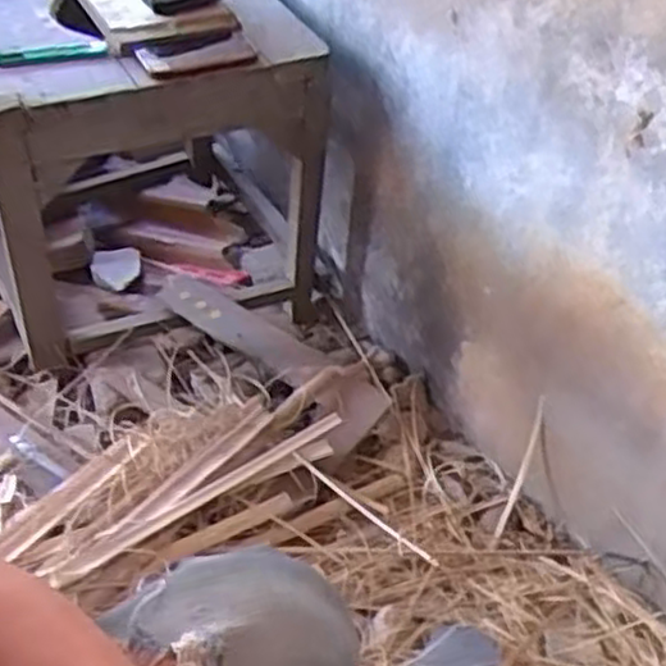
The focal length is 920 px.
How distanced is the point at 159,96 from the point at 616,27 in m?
0.505

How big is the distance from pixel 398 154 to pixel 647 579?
0.601 m

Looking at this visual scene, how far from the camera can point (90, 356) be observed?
1.337m

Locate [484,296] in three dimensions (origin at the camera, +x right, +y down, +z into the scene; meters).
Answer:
(0.184, -0.043, 1.125)

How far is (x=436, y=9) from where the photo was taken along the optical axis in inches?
40.65

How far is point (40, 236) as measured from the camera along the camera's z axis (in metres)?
1.443

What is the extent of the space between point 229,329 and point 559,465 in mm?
543

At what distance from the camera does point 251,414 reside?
118.1cm

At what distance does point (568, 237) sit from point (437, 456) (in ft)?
1.277

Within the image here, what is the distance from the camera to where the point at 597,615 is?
100.0cm

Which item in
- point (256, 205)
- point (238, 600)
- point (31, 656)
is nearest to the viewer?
point (31, 656)

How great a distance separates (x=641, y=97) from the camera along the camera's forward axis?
81.9cm

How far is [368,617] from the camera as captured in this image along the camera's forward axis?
3.361 ft

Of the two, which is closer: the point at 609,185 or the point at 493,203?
the point at 609,185

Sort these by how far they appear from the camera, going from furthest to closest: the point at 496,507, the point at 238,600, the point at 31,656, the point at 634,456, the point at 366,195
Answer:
1. the point at 366,195
2. the point at 496,507
3. the point at 634,456
4. the point at 238,600
5. the point at 31,656

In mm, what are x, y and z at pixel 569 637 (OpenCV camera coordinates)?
(257, 331, 979)

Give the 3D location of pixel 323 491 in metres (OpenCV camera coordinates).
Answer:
(-0.012, 0.199, 1.142)

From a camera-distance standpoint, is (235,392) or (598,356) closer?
(598,356)

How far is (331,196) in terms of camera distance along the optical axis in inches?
53.93

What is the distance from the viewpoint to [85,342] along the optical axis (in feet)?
4.418

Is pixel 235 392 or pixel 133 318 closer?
pixel 235 392

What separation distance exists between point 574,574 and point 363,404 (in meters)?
0.360

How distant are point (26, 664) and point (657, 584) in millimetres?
816
